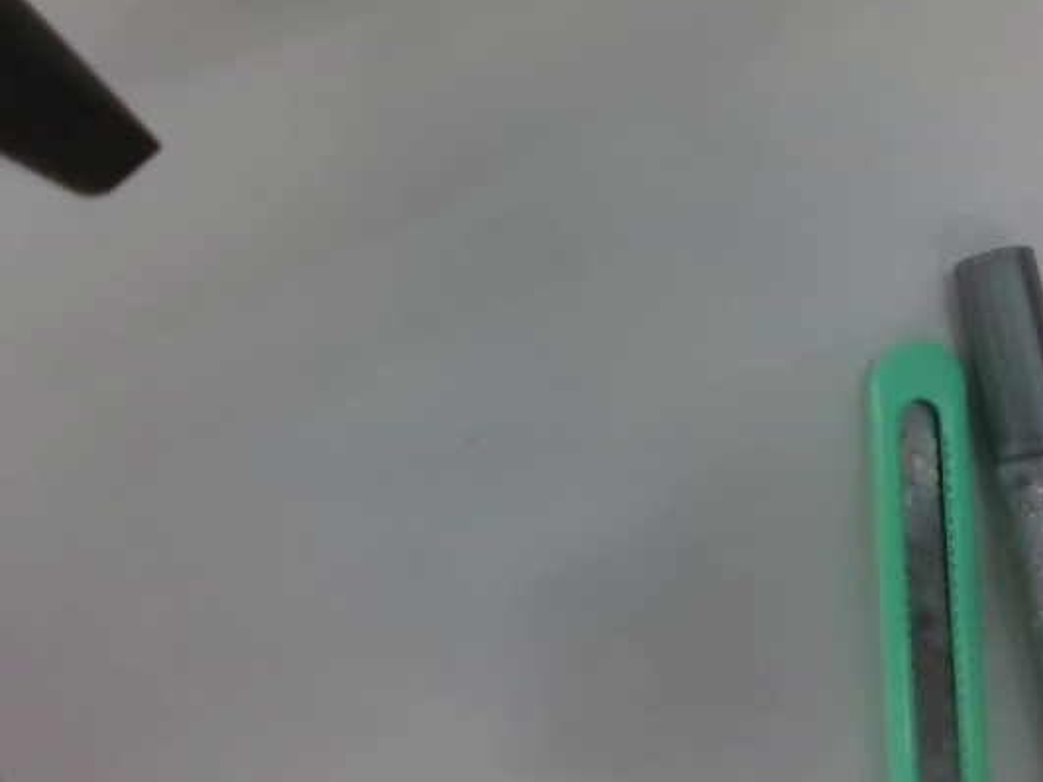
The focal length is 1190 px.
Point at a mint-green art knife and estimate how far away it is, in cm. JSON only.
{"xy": [924, 468], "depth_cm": 18.9}
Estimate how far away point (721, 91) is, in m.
0.200
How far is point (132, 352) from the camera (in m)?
0.202
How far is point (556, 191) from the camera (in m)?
0.200
